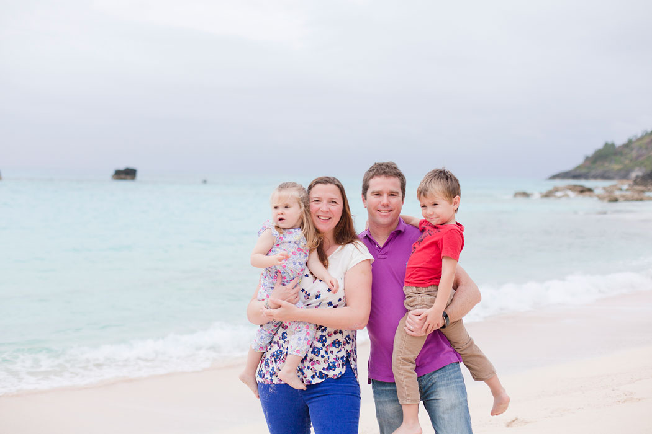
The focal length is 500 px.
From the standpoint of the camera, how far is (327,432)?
2518mm

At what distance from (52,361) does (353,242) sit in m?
5.56

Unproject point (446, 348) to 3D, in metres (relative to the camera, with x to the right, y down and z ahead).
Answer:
(0.72, 0.78, 2.95)

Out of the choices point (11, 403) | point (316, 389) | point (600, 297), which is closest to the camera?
point (316, 389)

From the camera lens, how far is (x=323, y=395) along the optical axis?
103 inches

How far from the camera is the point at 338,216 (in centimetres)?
286

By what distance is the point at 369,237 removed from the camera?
10.4 ft

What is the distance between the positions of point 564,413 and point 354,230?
9.62 ft

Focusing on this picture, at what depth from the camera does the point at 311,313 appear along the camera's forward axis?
8.52 feet

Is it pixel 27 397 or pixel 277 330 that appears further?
pixel 27 397

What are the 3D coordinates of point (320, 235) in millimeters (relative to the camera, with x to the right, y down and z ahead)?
(-31, 111, 2912)

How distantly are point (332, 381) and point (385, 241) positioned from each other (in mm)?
918

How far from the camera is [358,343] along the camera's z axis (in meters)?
7.01

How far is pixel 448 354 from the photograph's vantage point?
2.92 m

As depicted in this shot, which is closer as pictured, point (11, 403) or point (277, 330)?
point (277, 330)

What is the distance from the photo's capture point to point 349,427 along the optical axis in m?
2.57

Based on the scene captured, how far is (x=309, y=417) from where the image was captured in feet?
9.12

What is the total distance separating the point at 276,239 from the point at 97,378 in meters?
4.35

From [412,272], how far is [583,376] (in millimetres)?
3875

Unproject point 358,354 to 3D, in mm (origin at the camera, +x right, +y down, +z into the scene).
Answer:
(427, 1803, 6496)

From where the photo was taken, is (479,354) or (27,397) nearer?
(479,354)

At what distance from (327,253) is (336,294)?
269 mm

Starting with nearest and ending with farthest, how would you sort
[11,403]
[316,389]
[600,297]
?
[316,389] < [11,403] < [600,297]
